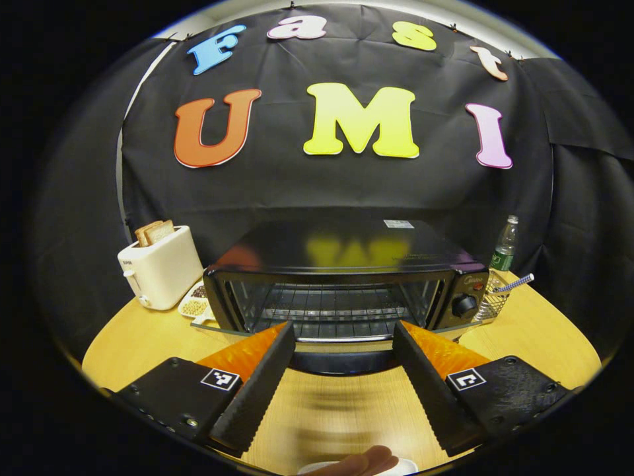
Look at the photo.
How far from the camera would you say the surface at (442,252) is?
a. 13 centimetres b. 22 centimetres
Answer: b
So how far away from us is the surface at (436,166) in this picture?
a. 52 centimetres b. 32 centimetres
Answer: a
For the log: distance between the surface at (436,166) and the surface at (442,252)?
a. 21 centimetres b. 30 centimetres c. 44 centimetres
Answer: c
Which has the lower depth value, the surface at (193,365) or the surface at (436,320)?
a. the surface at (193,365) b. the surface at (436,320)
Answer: a
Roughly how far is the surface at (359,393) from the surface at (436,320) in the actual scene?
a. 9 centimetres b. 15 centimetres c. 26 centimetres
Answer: b
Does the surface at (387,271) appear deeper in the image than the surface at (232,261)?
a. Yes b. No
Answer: b
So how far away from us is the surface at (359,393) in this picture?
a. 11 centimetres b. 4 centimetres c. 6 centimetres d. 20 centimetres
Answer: d
